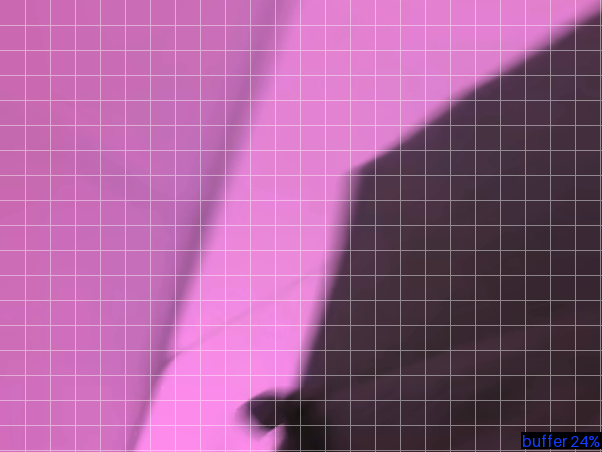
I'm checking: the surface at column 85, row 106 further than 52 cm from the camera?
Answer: yes
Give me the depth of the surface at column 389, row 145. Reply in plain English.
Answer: I'd say 78.2 cm.
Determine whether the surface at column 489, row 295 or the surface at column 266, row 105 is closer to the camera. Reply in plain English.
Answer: Looks like the surface at column 489, row 295.
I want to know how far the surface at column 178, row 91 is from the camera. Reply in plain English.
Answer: I'd estimate 112.3 cm.
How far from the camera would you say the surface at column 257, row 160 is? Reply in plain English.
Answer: Close to 112.9 cm.
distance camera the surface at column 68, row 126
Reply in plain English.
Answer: Depth: 104.0 cm.
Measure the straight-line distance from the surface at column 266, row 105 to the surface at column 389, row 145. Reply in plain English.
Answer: About 42.1 cm.
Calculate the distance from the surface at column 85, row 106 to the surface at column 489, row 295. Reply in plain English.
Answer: My estimate is 65.5 cm.
